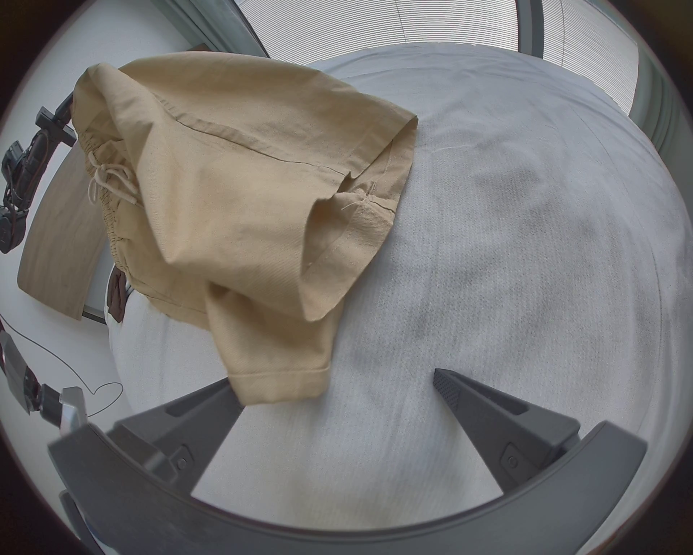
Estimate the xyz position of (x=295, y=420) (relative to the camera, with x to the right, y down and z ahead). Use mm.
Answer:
(-31, 87, 95)

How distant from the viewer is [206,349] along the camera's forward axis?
0.14 metres

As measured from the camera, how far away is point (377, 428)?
0.08m

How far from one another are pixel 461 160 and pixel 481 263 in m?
0.09

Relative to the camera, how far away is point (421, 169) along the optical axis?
129 mm

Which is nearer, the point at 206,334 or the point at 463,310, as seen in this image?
the point at 463,310

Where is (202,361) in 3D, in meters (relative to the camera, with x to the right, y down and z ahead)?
(-0.131, 0.075, 0.136)

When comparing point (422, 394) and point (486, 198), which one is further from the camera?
point (486, 198)

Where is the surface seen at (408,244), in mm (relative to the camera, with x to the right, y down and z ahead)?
(39, -21, 113)

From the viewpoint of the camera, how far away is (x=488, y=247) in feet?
0.31

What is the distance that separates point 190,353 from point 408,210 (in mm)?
233

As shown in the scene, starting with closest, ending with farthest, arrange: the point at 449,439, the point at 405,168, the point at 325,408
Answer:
the point at 449,439
the point at 325,408
the point at 405,168

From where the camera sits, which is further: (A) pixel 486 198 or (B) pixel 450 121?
(B) pixel 450 121

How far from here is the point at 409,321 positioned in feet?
0.32

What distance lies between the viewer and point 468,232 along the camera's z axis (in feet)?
0.33

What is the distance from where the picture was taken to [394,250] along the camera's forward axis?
114 millimetres

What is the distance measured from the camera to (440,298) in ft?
0.31

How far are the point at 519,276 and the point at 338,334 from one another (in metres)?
0.11

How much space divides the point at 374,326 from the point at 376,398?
39mm

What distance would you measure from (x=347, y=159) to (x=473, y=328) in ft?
0.51

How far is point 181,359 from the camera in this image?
14.7 cm

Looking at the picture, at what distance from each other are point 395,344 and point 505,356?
5.9 centimetres

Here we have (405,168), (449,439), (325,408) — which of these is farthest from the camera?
(405,168)
